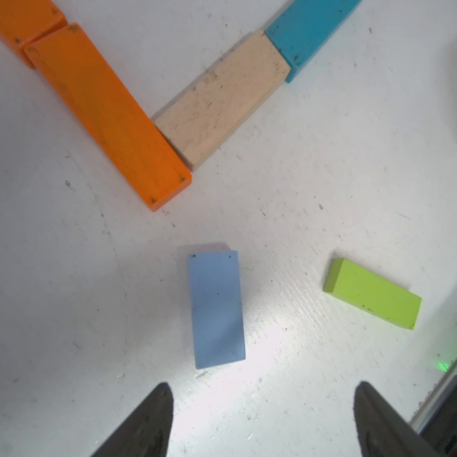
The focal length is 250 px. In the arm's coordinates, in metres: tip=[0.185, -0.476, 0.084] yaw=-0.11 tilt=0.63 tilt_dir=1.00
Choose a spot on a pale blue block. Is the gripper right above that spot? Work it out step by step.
Pale blue block: pixel (215, 309)
Spot straight below the gripper: (220, 343)
Gap right in the picture: about -0.003 m
Gap up in the picture: about 0.019 m
Picture right, in the arm's axes = (cos(yaw), sin(yaw)) = (cos(-0.11), sin(-0.11)) = (0.994, -0.110)
Picture up, in the arm's axes = (-sin(yaw), cos(yaw)) = (0.110, 0.994)
Move = gap right * picture right + gap up * picture up = -0.003 * (0.994, -0.110) + 0.019 * (0.110, 0.994) = (-0.001, 0.019) m
New position = tip + move = (0.185, -0.476) + (-0.001, 0.019) = (0.184, -0.457) m
Distance to move = sqrt((-0.001)^2 + 0.019^2) = 0.019 m
Lined up (within 0.02 m)? 0.019 < 0.02, so yes
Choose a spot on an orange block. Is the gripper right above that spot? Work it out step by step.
Orange block: pixel (105, 114)
Spot straight below the gripper: (220, 343)
Gap right in the picture: about -0.061 m
Gap up in the picture: about 0.112 m
Picture right, in the arm's axes = (cos(yaw), sin(yaw)) = (cos(-0.11), sin(-0.11)) = (0.994, -0.110)
Picture up, in the arm's axes = (-sin(yaw), cos(yaw)) = (0.110, 0.994)
Move = gap right * picture right + gap up * picture up = -0.061 * (0.994, -0.110) + 0.112 * (0.110, 0.994) = (-0.048, 0.118) m
New position = tip + move = (0.185, -0.476) + (-0.048, 0.118) = (0.137, -0.358) m
Distance to move = sqrt((-0.048)^2 + 0.118^2) = 0.127 m
Lined up (within 0.02 m)? 0.127 >= 0.02, so no
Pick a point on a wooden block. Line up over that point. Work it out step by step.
Wooden block: pixel (221, 98)
Spot straight below the gripper: (220, 343)
Gap right in the picture: about -0.002 m
Gap up in the picture: about 0.135 m
Picture right, in the arm's axes = (cos(yaw), sin(yaw)) = (cos(-0.11), sin(-0.11)) = (0.994, -0.110)
Picture up, in the arm's axes = (-sin(yaw), cos(yaw)) = (0.110, 0.994)
Move = gap right * picture right + gap up * picture up = -0.002 * (0.994, -0.110) + 0.135 * (0.110, 0.994) = (0.013, 0.134) m
New position = tip + move = (0.185, -0.476) + (0.013, 0.134) = (0.198, -0.342) m
Distance to move = sqrt(0.013^2 + 0.134^2) = 0.135 m
Already lined up (within 0.02 m)? 0.135 >= 0.02, so no
